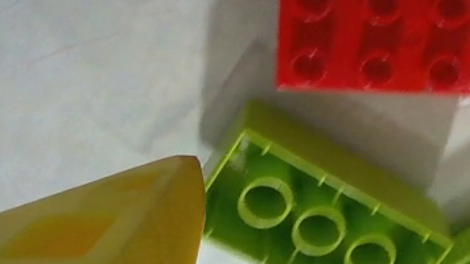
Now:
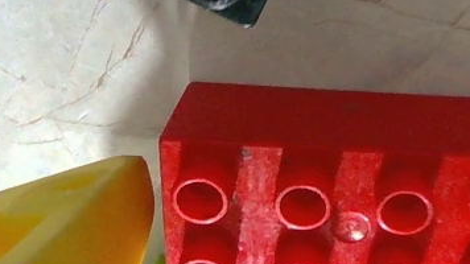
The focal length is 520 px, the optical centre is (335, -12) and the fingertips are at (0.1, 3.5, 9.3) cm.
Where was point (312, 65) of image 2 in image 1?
out of view
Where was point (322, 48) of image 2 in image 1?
out of view
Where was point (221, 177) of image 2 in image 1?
out of view
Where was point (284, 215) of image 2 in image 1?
[368, 14]
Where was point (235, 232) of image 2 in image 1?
[331, 34]
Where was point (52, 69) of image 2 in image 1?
out of view
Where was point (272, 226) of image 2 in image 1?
[357, 27]
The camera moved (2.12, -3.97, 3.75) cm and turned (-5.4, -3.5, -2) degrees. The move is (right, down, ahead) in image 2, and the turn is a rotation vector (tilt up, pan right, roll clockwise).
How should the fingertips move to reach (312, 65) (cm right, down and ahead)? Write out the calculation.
Match in image 1: out of view, so can't triangulate
Depth ≈ 9.9 cm
Right of the camera = (x - centre x) × depth / focal length = (312 - 335) × 9.9 / 520 = -0.4 cm
Down from the camera = (y - centre y) × depth / focal length = (65 - (-12)) × 9.9 / 520 = 1.5 cm
From the fingertips = (right, down, depth) - fingertips = (-0.4, 1.5, 9.9) - (0.1, 3.5, 9.3) = (-0.5, -2.0, 0.6) cm
Between the fingers? maybe
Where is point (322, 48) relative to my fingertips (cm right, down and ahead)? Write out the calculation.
Match in image 1: out of view, so can't triangulate
Depth ≈ 9.8 cm
Right of the camera = (x - centre x) × depth / focal length = (322 - 335) × 9.8 / 520 = -0.2 cm
Down from the camera = (y - centre y) × depth / focal length = (48 - (-12)) × 9.8 / 520 = 1.1 cm
From the fingertips = (right, down, depth) - fingertips = (-0.2, 1.1, 9.8) - (0.1, 3.5, 9.3) = (-0.3, -2.4, 0.5) cm
Between the fingers? no
